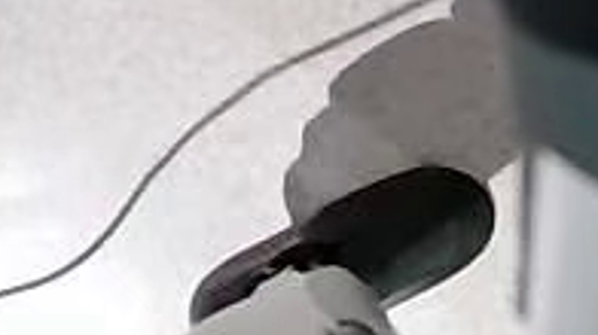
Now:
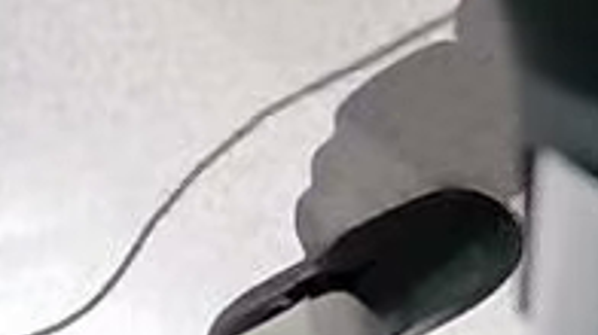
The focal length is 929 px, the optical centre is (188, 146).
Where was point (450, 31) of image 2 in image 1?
[440, 12]
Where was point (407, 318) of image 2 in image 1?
[385, 287]
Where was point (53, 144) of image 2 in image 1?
[47, 109]
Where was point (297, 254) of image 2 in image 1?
[283, 222]
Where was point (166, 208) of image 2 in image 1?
[156, 175]
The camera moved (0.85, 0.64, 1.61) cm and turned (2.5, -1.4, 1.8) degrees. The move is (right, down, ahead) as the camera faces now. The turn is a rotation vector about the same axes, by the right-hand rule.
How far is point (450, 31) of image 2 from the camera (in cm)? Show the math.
Match in image 1: (440, 12)
Lens distortion: small
Corrected for the turn = (440, 12) rotated by (-2.5, 1.4, -1.8) degrees = (459, 44)
Shift in y = 44 - 31 = 13 px
Pixels from centre = 44 - 146 = -102 px
Depth = (focal length * move down - pixels from centre * move ahead) / shift = (929 * 0.64 - (-102) * 1.61) / 13 = (594.56 - (-164.22)) / 13 = 758.78 / 13 = 58.4 cm
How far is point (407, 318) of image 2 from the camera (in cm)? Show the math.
Match in image 1: (385, 287)
Lens distortion: small
Corrected for the turn = (385, 287) rotated by (-2.5, 1.4, -1.8) degrees = (415, 323)
Shift in x = 415 - 407 = 8 px, too small to triangulate
Depth by eye ≈ 52.5 cm
